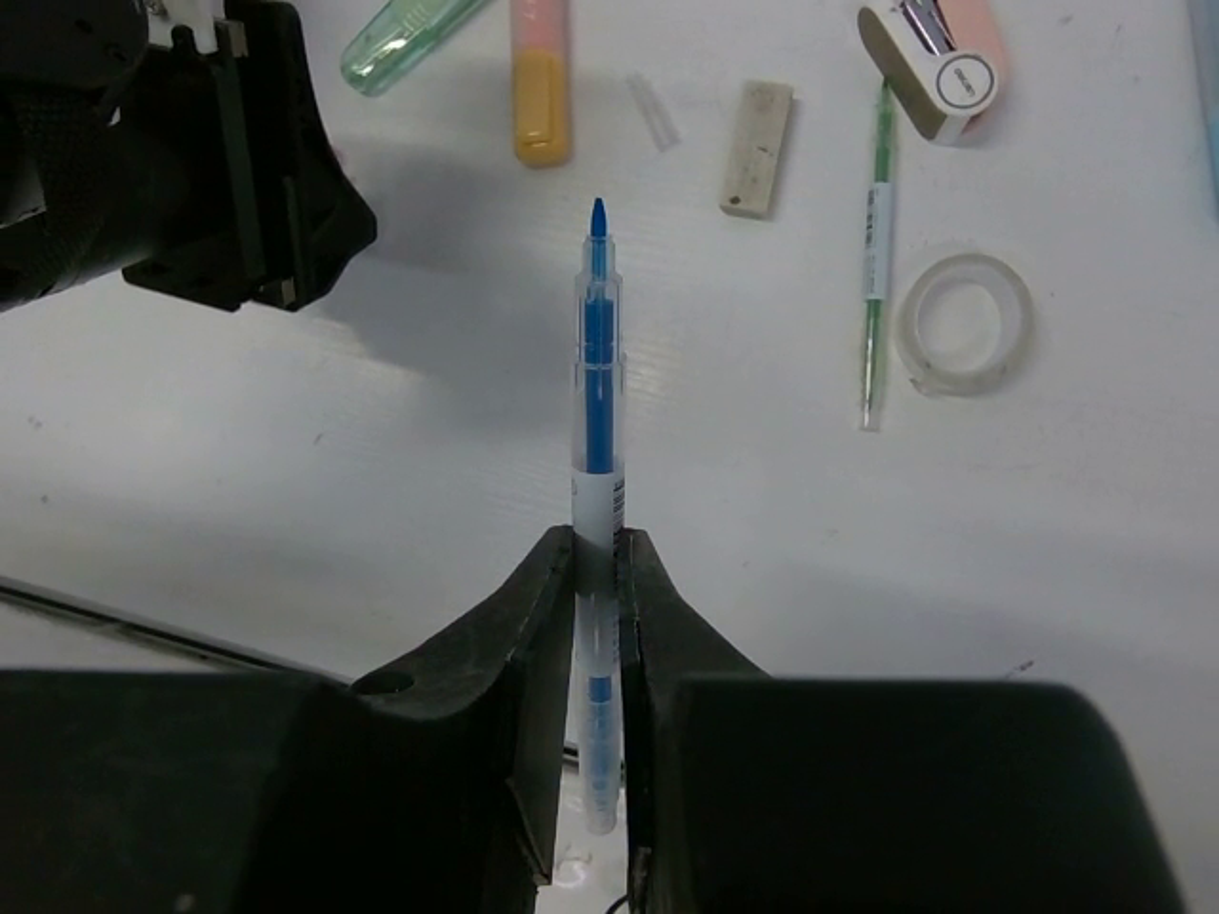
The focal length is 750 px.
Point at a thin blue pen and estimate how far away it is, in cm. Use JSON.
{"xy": [599, 362], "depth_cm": 13.0}
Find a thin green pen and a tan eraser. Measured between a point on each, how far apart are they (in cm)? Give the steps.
Thin green pen: at (879, 248), depth ≈ 30.8 cm
Tan eraser: at (755, 147), depth ≈ 31.1 cm
Offset in the image plane ≈ 6.6 cm
Depth offset = 31.1 - 30.8 = 0.3 cm
Distance = √(offset in the image plane² + depth offset²) = √(6.6² + 0.3²) = 6.6 cm
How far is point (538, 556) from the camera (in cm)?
12.3
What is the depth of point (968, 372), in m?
0.304
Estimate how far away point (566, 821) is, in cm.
8.8
